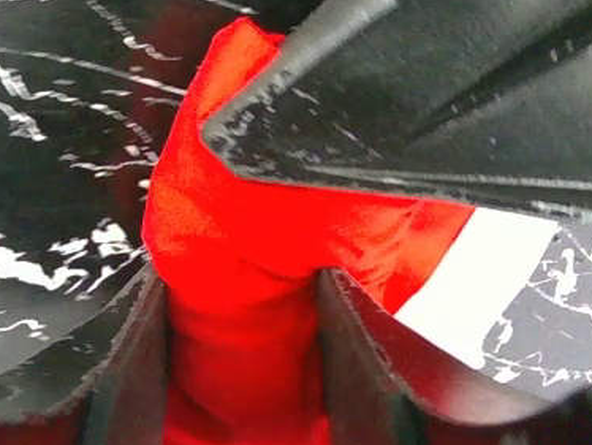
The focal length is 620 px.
Camera distance of the surface at (8, 279) in cm? Round it. Number only.
13

Check if the surface at (87, 388) is closer to camera than the surface at (67, 79). (yes/no)
yes

How far does the surface at (41, 214) lie from the point of view of this shot in cm? Round it. Number only.
13

Find the distance between the surface at (190, 206) and the camera. Give it in cm. Round it. Number only.
12

For this image, determine the depth of the surface at (252, 431). Give it in cm. Round it. Number only.
14

How far away from the viewer does the surface at (116, 41) sit in cm? Round it. Number only.
12

